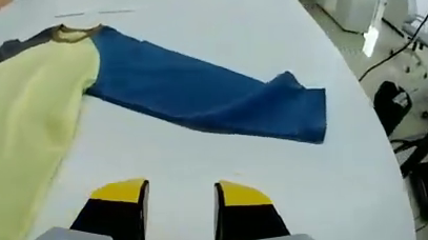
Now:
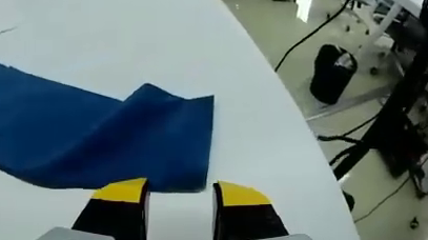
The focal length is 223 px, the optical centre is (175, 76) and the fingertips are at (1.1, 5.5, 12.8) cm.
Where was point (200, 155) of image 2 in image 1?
[316, 137]
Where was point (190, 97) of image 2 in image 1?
[308, 87]
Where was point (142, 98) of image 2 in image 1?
[282, 82]
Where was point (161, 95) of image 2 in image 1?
[293, 82]
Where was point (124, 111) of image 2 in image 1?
[268, 89]
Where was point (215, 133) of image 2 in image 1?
[327, 122]
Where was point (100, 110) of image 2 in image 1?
[245, 85]
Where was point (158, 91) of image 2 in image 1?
[292, 78]
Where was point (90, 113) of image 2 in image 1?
[236, 85]
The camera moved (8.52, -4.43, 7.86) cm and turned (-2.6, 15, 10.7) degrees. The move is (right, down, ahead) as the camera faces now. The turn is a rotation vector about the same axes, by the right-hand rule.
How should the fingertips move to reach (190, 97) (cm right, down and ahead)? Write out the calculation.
Same point in image 1: (308, 87)
Lens distortion: too large to triangulate
Depth by eye ~ 21.3 cm
Right of the camera = (x - centre x) * depth / focal length = (190 - 175) * 21.3 / 223 = 1.4 cm
Down from the camera = (y - centre y) * depth / focal length = (97 - 76) * 21.3 / 223 = 2.0 cm
Offset = (right, down, depth) - fingertips = (1.4, 2.0, 21.3) - (1.1, 5.5, 12.8) = (0.3, -3.5, 8.5) cm
Would the fingertips close on that exact spot? no
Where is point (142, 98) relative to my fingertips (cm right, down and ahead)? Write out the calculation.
Same point in image 1: (282, 82)
Lens distortion: too large to triangulate
Depth by eye ~ 20.1 cm
Right of the camera = (x - centre x) * depth / focal length = (142 - 175) * 20.1 / 223 = -3.0 cm
Down from the camera = (y - centre y) * depth / focal length = (98 - 76) * 20.1 / 223 = 2.0 cm
Offset = (right, down, depth) - fingertips = (-3.0, 2.0, 20.1) - (1.1, 5.5, 12.8) = (-4.1, -3.5, 7.3) cm
Would the fingertips close on that exact spot? no
